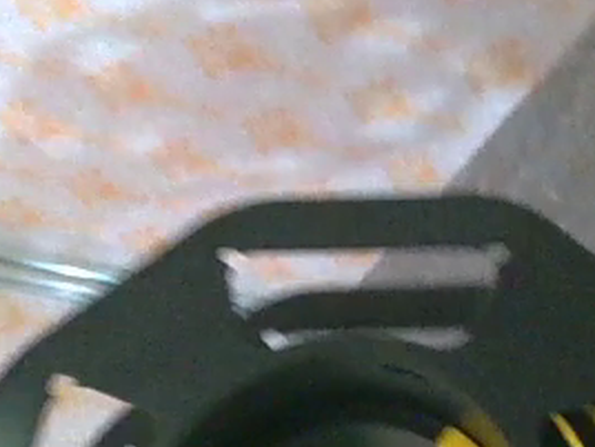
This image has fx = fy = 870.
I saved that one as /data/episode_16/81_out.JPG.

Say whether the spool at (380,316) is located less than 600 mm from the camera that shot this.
Yes

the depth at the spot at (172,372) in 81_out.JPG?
295 mm

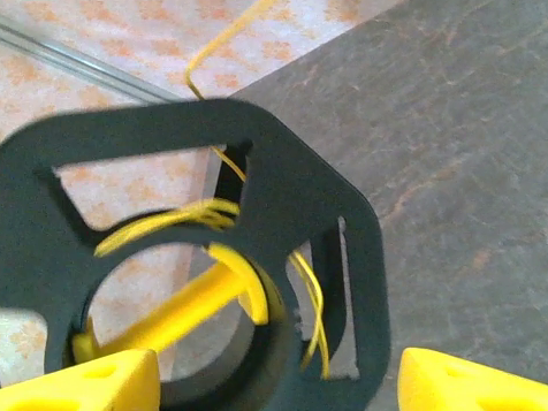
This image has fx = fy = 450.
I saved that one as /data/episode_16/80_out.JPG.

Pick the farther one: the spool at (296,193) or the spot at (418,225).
The spot at (418,225)

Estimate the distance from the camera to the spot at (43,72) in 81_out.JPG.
675 mm

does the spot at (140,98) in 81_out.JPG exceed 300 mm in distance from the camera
Yes

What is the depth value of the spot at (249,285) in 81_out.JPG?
918 mm

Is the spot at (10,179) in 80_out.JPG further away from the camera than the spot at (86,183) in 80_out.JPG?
No

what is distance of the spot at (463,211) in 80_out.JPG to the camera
438 mm

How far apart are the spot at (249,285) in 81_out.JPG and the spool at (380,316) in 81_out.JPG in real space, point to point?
581 mm

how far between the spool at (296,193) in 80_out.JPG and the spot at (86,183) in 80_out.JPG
657 mm

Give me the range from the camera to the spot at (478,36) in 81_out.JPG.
608 mm

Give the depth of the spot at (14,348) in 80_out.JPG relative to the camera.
701 mm

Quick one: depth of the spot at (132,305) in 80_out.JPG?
831 mm

